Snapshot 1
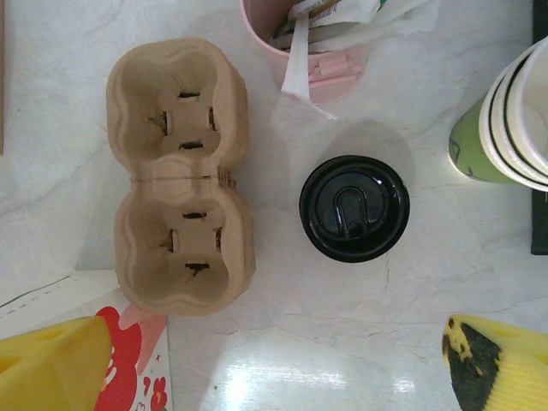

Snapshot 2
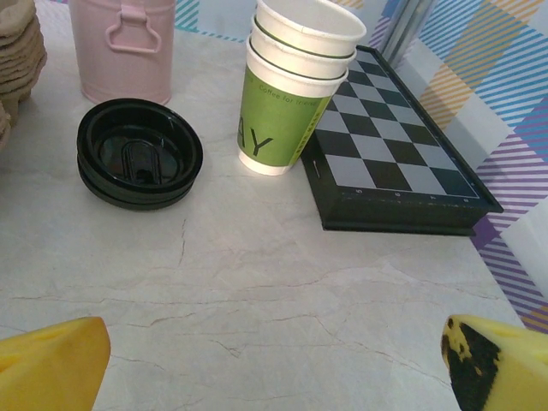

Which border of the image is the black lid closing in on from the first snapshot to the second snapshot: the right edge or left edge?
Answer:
Left edge
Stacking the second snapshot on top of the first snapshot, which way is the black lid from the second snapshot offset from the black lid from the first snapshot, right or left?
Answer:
Left
